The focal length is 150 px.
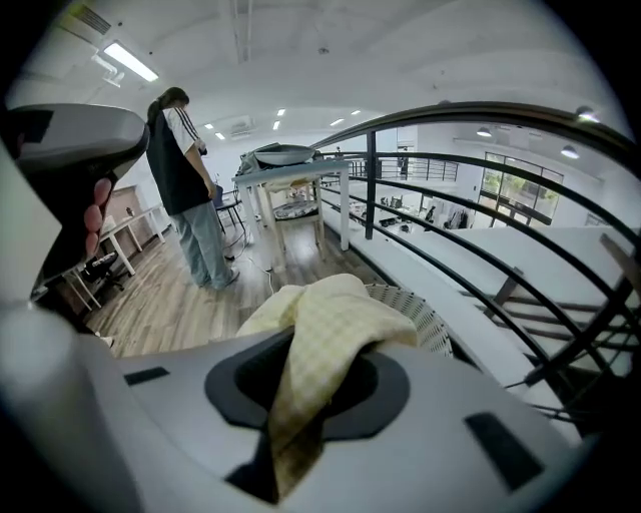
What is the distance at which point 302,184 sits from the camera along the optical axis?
891 mm

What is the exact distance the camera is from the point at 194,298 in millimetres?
1012

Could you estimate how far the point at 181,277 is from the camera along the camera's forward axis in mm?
1262

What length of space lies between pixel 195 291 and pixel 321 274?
1078mm

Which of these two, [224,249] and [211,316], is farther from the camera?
[224,249]

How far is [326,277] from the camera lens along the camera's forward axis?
43.26 inches

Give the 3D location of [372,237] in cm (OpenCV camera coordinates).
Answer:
(50.3, -15.8, 126.0)

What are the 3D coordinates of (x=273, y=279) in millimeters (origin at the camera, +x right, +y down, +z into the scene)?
(-312, 178, 1139)

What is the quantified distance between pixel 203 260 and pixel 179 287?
1.429 ft

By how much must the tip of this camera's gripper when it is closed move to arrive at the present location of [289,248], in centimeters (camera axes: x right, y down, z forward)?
(-23.7, -12.5, 138.9)

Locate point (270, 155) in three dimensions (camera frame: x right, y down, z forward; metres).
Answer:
(-0.271, -0.627, 0.823)

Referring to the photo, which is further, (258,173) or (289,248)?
(289,248)

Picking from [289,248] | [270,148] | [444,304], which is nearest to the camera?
[444,304]

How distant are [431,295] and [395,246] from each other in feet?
1.715

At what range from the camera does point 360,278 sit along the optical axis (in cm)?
104.1

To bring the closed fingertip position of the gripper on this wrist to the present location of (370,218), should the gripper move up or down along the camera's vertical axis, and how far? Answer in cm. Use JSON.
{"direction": "up", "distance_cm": 35.4}

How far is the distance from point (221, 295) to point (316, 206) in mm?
970

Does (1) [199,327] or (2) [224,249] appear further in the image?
(2) [224,249]

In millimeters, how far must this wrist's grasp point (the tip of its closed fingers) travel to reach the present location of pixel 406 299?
424

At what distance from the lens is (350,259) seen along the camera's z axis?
4.076 feet

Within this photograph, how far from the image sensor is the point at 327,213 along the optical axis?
1962 mm

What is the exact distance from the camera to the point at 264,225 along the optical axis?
2155mm

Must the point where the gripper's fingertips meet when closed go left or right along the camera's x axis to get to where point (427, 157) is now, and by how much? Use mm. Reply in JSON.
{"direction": "right", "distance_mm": 552}

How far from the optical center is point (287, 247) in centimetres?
151.1

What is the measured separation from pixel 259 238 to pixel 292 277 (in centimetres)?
37.5

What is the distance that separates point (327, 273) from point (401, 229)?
579.7 centimetres

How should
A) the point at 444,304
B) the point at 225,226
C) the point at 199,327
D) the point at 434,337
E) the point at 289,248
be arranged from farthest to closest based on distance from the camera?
the point at 225,226
the point at 289,248
the point at 199,327
the point at 444,304
the point at 434,337
